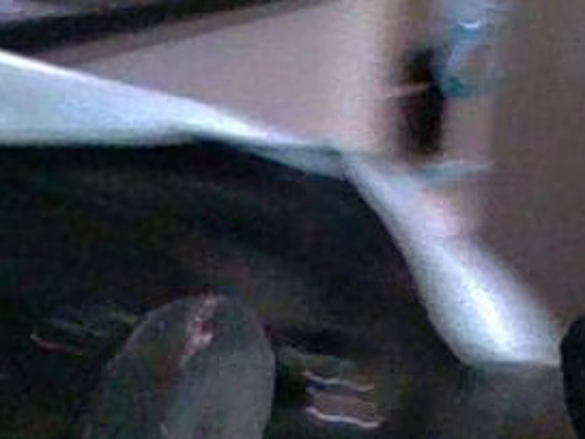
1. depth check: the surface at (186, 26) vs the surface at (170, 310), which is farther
the surface at (186, 26)
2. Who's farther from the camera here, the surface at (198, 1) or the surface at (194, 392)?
the surface at (198, 1)
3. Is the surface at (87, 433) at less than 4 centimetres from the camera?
no
